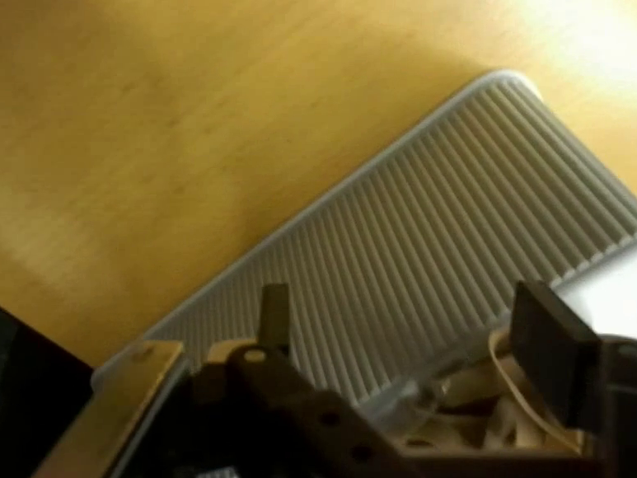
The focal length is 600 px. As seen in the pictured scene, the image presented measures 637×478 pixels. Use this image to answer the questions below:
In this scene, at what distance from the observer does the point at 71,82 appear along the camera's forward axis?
0.33 m

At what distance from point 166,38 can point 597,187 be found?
0.748ft

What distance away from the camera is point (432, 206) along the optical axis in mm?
337

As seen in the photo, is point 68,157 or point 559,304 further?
point 68,157

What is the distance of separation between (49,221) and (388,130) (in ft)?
0.71

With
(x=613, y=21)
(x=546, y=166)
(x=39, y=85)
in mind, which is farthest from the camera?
(x=613, y=21)

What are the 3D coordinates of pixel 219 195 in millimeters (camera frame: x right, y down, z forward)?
(-63, -27, 381)

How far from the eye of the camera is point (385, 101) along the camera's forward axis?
1.188 ft

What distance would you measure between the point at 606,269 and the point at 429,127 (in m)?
0.16

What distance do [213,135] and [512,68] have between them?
0.589 feet

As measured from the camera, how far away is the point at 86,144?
35.0 cm

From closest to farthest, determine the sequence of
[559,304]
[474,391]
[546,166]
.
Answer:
[559,304] < [474,391] < [546,166]

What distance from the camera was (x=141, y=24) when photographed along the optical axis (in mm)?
317

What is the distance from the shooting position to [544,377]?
14.5cm

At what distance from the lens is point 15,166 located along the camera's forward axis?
350 mm

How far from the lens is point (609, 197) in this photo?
271 mm

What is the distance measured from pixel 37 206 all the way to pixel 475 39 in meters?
0.28

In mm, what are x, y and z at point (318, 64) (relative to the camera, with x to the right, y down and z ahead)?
(0, -98, 343)

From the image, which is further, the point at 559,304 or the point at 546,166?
the point at 546,166

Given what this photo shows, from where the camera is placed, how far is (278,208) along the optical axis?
1.292ft

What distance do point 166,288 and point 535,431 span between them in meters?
0.27

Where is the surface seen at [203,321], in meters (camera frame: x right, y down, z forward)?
(-0.076, 0.055, 0.399)

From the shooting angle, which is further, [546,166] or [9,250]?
[9,250]
